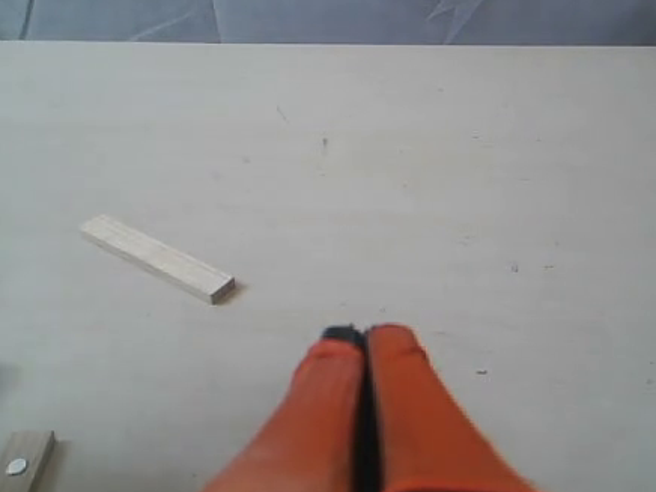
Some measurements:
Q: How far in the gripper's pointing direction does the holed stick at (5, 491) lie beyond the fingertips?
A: Roughly 14 cm
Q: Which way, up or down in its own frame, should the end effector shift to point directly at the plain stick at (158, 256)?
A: Down
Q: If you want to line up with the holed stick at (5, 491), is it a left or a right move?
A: Left
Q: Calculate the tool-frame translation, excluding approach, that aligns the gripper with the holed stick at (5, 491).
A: Left: 15 cm, down: 15 cm
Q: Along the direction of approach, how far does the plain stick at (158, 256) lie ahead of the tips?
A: Roughly 27 cm
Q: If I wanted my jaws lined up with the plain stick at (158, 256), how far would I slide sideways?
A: Left: 11 cm
